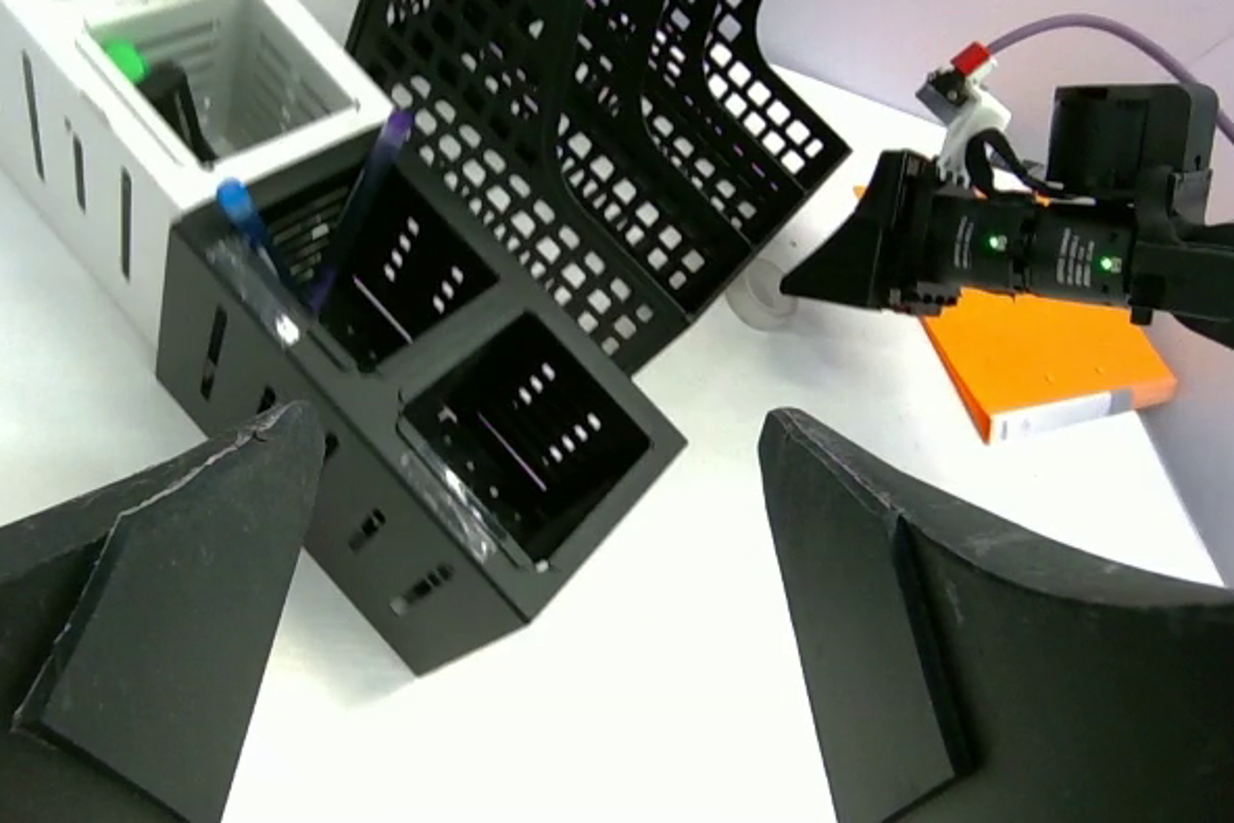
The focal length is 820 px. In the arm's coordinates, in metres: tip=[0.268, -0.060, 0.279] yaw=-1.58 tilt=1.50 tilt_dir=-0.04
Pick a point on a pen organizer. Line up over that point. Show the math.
Pen organizer: at (13, 42)
Spot straight below the gripper: (270, 689)
Error right in the image ~ -0.161 m
Error up in the image ~ 0.196 m
Image right, in the arm's axes = (cos(yaw), sin(yaw)) = (cos(-1.58), sin(-1.58)) = (-0.009, -1.000)
Image up, in the arm's axes = (-sin(yaw), cos(yaw)) = (1.000, -0.009)
Move = error right * image right + error up * image up = -0.161 * (-0.009, -1.000) + 0.196 * (1.000, -0.009) = (0.197, 0.159) m
Target = tip + move = (0.268, -0.060) + (0.197, 0.159) = (0.465, 0.099) m
Length of the move = sqrt(0.197**2 + 0.159**2) = 0.253 m
Lined up before moving (within 0.02 m)? 0.253 >= 0.02, so no
